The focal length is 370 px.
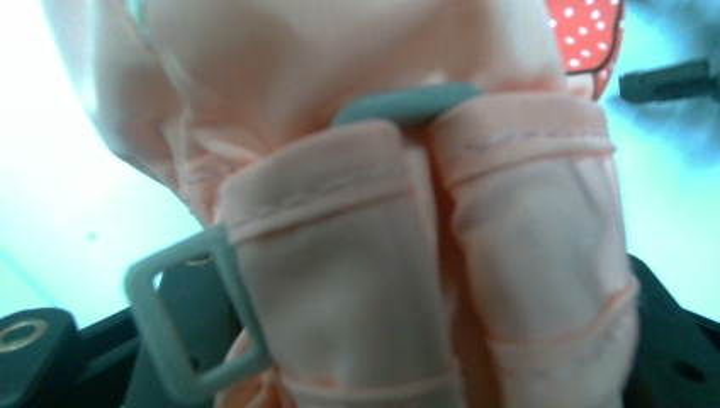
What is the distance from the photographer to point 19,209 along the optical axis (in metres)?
0.19

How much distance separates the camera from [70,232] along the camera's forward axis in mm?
194

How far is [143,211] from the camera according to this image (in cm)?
20.0

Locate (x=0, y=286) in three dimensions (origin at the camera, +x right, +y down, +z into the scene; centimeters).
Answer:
(-18.1, 4.1, 18.5)

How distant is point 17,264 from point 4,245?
0.01 meters

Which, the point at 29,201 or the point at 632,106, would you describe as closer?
the point at 29,201

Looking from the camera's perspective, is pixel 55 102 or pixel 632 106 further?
pixel 632 106

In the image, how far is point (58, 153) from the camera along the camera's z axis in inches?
7.98

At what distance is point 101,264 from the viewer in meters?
0.19

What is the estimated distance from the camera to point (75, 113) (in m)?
0.21

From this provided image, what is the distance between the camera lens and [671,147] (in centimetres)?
24.1

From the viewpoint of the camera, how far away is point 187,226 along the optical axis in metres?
0.20

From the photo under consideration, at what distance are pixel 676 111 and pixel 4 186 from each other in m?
0.41

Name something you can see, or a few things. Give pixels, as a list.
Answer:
- grey plastic buckle [182,313]

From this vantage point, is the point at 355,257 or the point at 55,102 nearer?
the point at 355,257

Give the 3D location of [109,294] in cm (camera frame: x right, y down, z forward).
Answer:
(-13.0, 4.7, 18.9)

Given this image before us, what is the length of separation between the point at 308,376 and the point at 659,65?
31.6cm

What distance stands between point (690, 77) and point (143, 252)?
31.6cm
